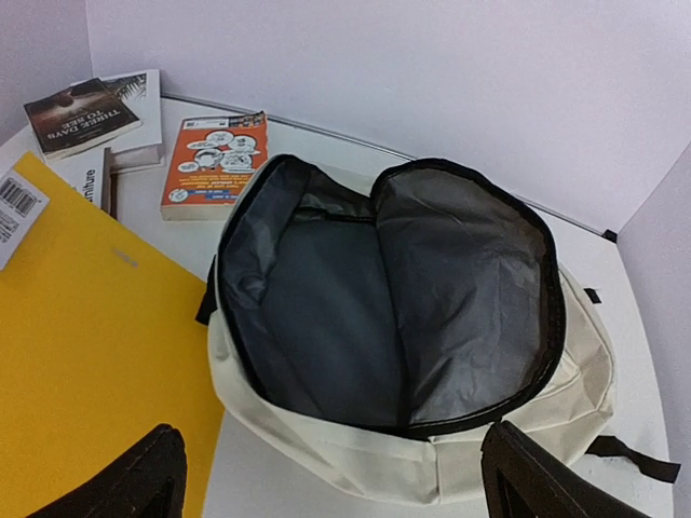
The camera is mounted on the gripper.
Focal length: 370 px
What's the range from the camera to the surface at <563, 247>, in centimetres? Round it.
52 centimetres
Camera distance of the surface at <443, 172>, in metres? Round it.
0.34 metres
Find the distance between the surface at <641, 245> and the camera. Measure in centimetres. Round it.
54 centimetres
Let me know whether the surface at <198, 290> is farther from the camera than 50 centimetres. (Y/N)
N
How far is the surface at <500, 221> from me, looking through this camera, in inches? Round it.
13 inches
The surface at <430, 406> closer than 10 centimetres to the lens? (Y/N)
N
